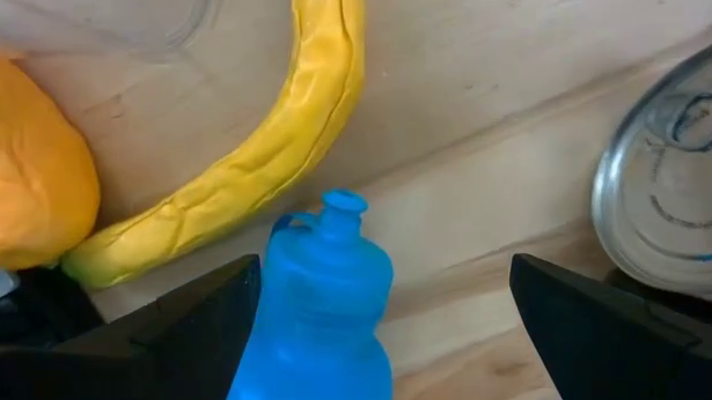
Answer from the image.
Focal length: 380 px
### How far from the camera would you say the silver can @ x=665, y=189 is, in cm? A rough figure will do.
13

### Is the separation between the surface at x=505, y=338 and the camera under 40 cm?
yep

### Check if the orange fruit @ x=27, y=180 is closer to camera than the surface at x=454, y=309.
yep

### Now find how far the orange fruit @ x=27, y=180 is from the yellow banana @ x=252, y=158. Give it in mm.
79

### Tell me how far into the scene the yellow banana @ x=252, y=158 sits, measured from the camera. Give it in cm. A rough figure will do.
13

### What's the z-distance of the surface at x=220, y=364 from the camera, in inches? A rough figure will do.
3

